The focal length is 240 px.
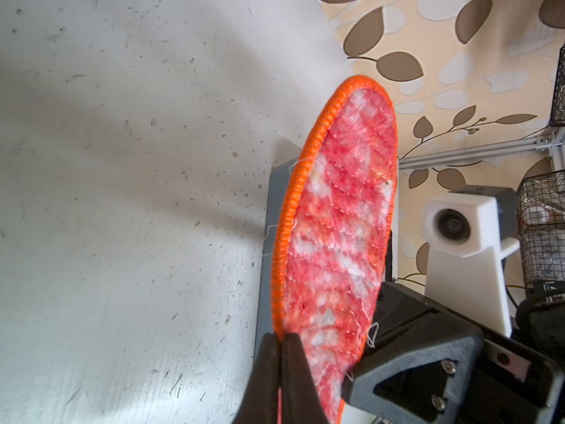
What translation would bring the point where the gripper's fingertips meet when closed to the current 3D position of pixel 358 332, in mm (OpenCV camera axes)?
(38, 5, 21)

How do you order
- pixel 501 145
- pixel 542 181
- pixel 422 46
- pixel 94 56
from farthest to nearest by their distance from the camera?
1. pixel 501 145
2. pixel 542 181
3. pixel 422 46
4. pixel 94 56

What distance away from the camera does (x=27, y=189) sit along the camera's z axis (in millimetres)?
123

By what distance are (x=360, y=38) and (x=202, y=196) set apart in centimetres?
50.4

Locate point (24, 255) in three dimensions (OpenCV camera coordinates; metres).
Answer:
(-0.134, 0.021, 0.121)

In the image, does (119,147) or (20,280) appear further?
(119,147)

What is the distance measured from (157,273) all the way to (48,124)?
10.6 centimetres

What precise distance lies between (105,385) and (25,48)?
0.187m

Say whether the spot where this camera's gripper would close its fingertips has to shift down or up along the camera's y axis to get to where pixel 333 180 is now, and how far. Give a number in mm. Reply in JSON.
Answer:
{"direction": "up", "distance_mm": 64}

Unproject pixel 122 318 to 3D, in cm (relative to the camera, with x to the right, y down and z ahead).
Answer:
(-10.6, 6.6, 15.5)

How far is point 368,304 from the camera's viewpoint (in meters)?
0.125

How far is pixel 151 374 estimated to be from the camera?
169 millimetres

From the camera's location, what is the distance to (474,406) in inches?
5.34

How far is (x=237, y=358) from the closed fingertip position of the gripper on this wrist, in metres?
0.164

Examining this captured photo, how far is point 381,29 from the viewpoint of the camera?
481 mm

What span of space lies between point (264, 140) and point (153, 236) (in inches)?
6.18

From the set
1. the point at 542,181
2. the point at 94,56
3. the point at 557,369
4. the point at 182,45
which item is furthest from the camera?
the point at 542,181

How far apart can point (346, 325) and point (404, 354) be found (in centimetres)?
3.6

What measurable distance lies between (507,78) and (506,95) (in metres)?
0.058

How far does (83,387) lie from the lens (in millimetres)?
139

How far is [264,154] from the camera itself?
0.272 meters

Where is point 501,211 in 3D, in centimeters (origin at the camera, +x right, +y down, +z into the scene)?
(13.1, -0.1, 14.2)

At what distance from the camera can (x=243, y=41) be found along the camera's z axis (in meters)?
0.252

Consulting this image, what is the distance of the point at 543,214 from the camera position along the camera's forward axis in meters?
0.649

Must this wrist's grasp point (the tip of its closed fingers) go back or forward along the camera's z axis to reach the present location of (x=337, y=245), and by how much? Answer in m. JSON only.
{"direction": "forward", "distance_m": 0.020}

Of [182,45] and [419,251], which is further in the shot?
[419,251]

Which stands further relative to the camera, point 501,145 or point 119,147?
point 501,145
